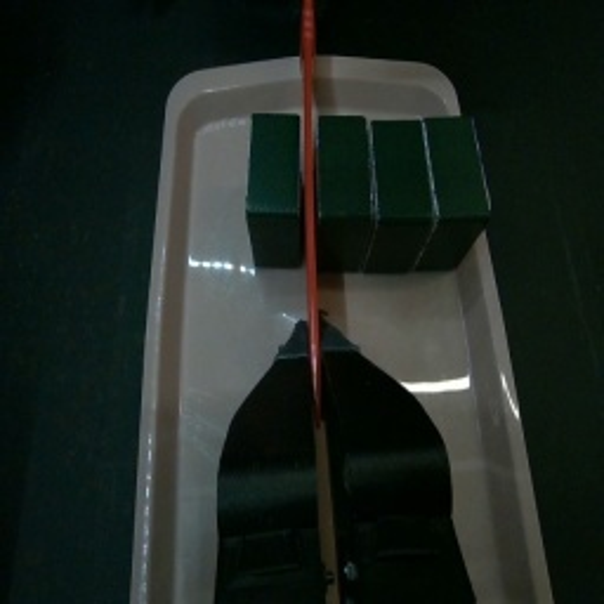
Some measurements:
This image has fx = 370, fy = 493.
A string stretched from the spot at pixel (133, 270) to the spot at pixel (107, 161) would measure 4.8cm.
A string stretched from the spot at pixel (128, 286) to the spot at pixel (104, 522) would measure 7.7cm.
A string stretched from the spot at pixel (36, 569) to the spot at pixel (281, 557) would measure 13.4cm.
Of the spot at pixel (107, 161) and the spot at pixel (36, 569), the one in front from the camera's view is the spot at pixel (36, 569).
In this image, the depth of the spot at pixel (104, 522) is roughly 15.1cm.
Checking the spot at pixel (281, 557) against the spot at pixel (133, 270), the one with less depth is the spot at pixel (281, 557).
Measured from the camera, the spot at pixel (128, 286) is 17.3cm away.
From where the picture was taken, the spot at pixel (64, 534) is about 15.0cm away.
